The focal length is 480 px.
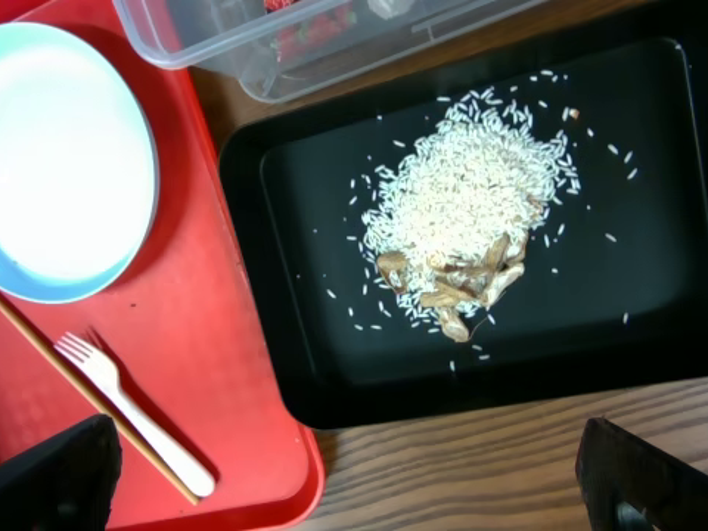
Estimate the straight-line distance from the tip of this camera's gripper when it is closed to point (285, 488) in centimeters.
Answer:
28.6

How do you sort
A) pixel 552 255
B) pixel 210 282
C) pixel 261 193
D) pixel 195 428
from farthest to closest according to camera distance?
pixel 195 428
pixel 210 282
pixel 261 193
pixel 552 255

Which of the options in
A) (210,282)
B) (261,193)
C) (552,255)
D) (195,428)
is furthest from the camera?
(195,428)

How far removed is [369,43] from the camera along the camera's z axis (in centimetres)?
27.7

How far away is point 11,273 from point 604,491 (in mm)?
400

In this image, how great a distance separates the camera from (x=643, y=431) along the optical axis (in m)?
0.291

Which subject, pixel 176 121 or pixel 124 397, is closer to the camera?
pixel 176 121

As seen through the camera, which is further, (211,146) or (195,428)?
(195,428)

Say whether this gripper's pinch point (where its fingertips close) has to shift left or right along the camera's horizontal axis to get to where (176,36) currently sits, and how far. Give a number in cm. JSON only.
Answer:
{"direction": "left", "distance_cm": 8.1}

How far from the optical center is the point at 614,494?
3.26 inches

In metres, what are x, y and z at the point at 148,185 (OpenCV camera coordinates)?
(-0.137, -0.054, 0.315)

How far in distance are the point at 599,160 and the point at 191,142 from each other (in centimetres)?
25.1

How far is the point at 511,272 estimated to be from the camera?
287 millimetres

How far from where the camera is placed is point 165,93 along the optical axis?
1.020ft

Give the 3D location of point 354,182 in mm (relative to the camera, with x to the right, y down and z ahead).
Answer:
(0, -52, 298)

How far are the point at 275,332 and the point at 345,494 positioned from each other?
0.134 m

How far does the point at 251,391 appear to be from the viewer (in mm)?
337

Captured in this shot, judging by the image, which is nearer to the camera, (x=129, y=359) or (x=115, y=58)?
(x=115, y=58)

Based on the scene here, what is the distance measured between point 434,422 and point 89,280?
0.857 feet

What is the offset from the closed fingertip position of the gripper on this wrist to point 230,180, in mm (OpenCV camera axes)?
(-72, -85, 188)

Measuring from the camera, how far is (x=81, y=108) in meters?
0.320

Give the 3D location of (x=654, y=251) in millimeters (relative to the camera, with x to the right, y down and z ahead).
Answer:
(171, -8, 273)

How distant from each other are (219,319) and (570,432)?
0.241 m

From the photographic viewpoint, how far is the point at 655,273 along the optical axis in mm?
275

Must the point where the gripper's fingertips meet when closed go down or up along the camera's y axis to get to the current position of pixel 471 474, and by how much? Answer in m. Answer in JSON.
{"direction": "down", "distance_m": 0.104}

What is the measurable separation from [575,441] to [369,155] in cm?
22.0

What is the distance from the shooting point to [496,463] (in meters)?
0.313
